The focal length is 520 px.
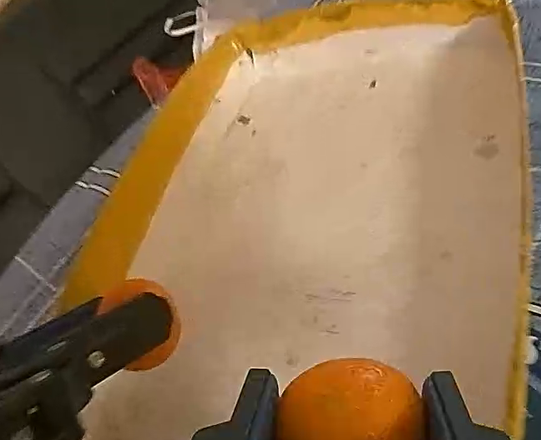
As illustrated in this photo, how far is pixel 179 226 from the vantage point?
26.9 centimetres

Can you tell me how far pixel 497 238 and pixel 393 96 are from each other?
12.0 cm

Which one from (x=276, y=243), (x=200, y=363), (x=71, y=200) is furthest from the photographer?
(x=71, y=200)

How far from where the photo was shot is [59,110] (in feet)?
2.996

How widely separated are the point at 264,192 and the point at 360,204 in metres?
0.058

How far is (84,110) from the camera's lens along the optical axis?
93.1 centimetres

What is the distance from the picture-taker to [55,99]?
91.0cm

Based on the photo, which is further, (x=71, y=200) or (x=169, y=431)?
(x=71, y=200)

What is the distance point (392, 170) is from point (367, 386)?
6.23 inches

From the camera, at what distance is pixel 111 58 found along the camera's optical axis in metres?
0.953

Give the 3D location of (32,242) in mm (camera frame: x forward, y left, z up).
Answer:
(337, 170, -13)

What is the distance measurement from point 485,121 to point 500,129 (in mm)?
10

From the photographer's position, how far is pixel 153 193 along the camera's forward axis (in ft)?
0.864

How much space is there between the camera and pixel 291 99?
1.043ft

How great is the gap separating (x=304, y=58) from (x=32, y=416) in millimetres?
273

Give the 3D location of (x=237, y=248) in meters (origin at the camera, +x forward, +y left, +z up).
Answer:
(0.253, 0.016, -0.014)

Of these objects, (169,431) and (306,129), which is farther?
(306,129)

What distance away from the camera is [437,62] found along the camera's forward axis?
0.275 m

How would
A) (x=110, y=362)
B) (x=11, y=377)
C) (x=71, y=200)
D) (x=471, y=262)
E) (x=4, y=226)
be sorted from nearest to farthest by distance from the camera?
(x=11, y=377), (x=110, y=362), (x=471, y=262), (x=71, y=200), (x=4, y=226)

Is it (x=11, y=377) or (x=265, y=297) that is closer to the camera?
(x=11, y=377)

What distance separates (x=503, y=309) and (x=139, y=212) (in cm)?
17.7

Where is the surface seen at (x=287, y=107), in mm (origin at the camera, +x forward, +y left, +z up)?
(315, -10, 70)

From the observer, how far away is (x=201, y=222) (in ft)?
0.902
